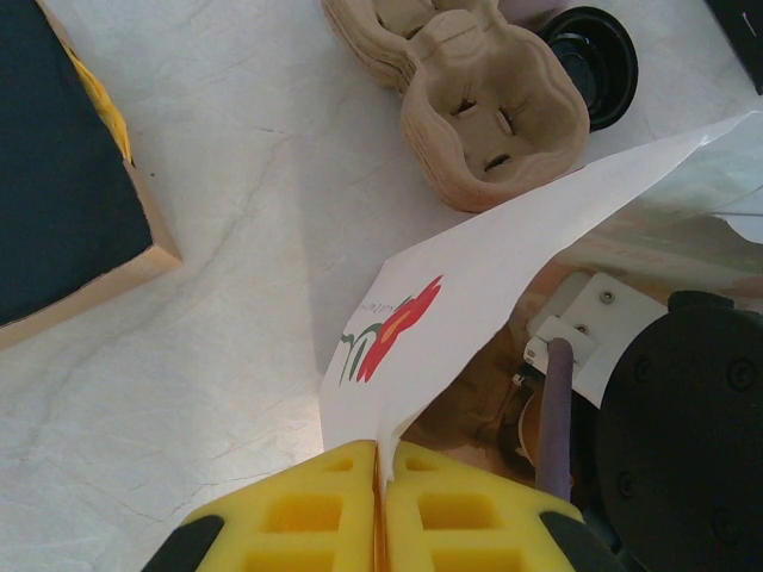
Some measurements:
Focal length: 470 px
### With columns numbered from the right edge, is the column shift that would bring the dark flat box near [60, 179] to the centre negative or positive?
negative

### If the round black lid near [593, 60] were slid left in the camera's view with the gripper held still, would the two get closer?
yes

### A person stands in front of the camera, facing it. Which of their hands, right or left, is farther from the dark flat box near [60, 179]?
left

